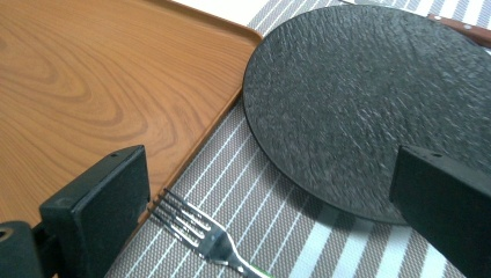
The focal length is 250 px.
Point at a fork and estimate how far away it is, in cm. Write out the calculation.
Pixel: (190, 225)
Opposite edges: (199, 256), (221, 226)
Size in the image = √((221 − 199)² + (256 − 226)²) = 37 px
True size ≈ 2.4 cm
Distance from the camera = focal length × true size / size in the image = 250 × 2.4 / 37 = 16.2 cm
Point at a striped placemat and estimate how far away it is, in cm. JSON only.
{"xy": [299, 239], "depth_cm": 16.8}
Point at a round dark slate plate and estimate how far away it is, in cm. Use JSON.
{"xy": [367, 80], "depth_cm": 21.7}
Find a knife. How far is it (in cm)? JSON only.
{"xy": [476, 33], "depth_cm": 23.9}
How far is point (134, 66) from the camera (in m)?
0.25
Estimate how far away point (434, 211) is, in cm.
7.5
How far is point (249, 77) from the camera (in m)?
0.21
